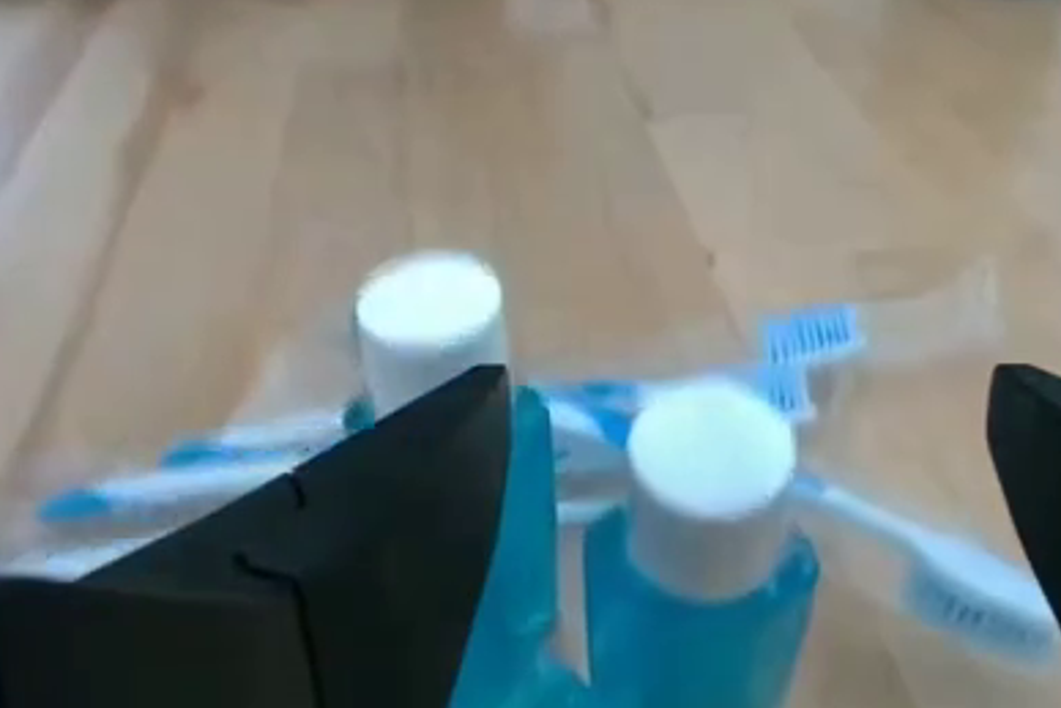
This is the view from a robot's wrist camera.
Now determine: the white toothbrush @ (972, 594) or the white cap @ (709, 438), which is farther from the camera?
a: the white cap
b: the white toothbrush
b
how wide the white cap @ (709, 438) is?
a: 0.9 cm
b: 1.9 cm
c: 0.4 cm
b
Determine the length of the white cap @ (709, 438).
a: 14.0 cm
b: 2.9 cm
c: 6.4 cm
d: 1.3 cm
b
